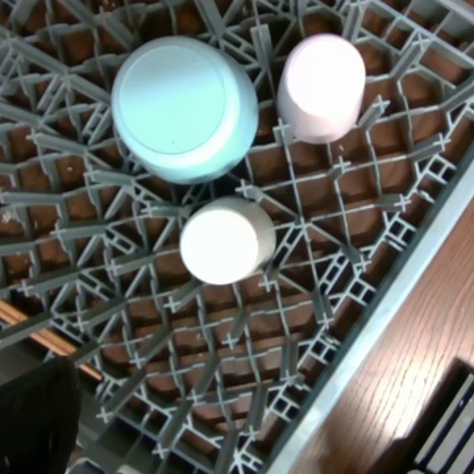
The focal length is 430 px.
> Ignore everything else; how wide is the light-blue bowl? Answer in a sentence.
The span of the light-blue bowl from edge to edge is 11.2 cm.
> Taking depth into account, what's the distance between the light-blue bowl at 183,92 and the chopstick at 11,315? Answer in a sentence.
The real-world distance between the light-blue bowl at 183,92 and the chopstick at 11,315 is approximately 28.2 cm.
